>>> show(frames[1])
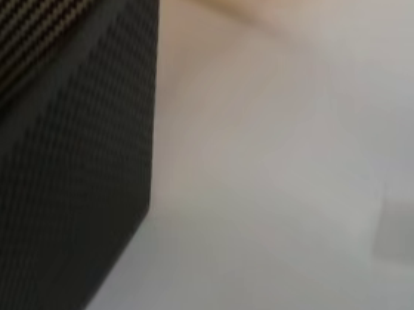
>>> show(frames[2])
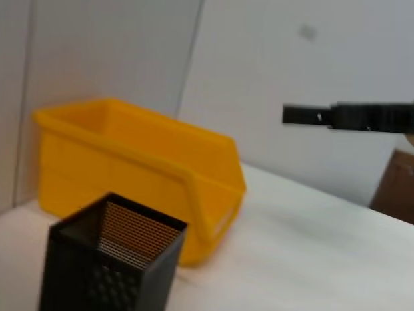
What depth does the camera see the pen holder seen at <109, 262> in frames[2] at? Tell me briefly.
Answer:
Looks like 250 mm.
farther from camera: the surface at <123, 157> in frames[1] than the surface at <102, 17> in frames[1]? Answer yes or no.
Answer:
yes
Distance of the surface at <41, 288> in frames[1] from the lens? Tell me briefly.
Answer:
It's 193 mm away.
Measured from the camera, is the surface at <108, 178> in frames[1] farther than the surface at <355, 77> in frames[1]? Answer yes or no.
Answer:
no
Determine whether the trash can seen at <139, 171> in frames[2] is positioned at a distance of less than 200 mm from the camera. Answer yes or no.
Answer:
no
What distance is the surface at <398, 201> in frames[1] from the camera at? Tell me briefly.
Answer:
Looks like 263 mm.
